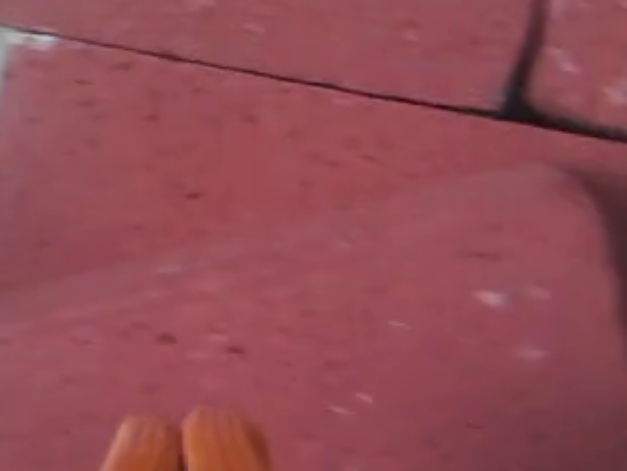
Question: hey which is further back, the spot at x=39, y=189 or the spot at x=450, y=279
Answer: the spot at x=39, y=189

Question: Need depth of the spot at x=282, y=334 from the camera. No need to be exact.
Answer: 0.18 m

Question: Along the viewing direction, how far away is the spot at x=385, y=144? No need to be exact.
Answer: 0.22 m

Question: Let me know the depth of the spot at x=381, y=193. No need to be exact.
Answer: 0.22 m

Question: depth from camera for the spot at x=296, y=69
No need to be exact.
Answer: 0.22 m

